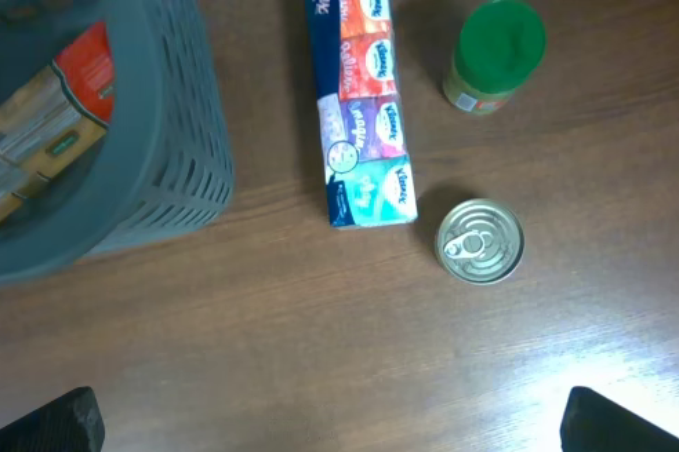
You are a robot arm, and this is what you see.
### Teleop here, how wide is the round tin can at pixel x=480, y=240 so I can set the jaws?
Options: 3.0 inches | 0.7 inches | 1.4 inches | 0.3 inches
3.0 inches

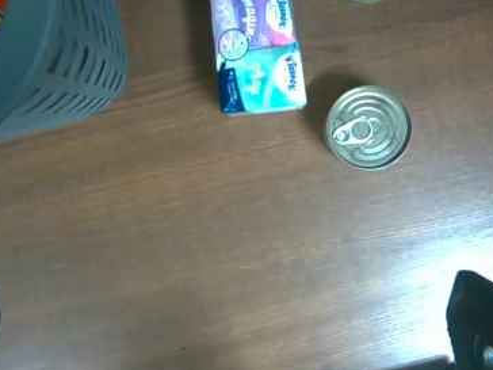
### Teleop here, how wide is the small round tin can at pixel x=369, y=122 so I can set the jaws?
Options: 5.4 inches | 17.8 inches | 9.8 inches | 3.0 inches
3.0 inches

